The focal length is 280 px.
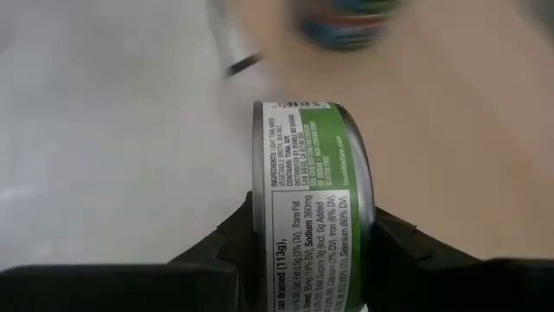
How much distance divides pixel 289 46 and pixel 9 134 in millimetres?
352

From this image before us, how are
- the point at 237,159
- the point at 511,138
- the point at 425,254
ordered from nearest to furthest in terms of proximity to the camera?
1. the point at 425,254
2. the point at 511,138
3. the point at 237,159

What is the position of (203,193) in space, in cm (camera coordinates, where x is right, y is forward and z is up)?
(-8.8, 32.4, -4.2)

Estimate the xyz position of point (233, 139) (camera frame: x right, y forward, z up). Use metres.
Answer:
(-0.056, 0.339, 0.022)

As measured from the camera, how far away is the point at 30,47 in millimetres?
349

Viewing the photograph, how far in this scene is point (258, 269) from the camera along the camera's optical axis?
73mm

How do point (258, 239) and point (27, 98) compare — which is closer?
point (258, 239)

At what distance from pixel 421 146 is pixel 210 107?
245 millimetres

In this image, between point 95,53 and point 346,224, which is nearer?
point 346,224

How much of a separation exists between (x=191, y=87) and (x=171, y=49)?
5.9 centimetres

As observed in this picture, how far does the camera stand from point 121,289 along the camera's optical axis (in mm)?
35

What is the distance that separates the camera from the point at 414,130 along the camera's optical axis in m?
0.194

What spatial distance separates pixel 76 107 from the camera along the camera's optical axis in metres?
0.337

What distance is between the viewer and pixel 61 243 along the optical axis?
30.5 cm

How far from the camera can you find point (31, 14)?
35.7 centimetres

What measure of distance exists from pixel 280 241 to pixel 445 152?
167 mm

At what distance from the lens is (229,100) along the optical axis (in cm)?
34.9
